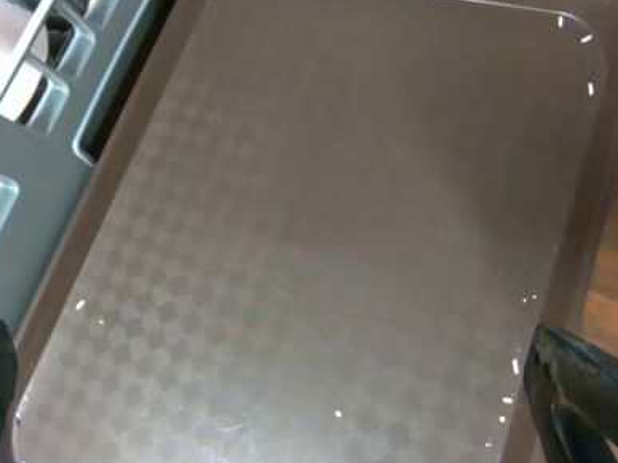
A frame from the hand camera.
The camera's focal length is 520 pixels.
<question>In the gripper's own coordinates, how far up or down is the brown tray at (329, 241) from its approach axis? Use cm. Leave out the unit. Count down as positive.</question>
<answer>9.1</answer>
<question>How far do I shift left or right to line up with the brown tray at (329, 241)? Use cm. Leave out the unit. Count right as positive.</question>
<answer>3.8</answer>
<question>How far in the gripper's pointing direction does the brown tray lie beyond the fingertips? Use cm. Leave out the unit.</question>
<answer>19.3</answer>
